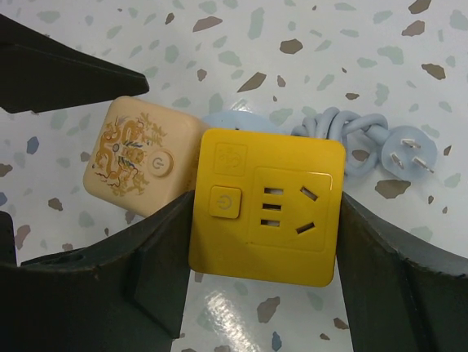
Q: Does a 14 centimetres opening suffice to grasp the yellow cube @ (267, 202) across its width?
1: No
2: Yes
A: 2
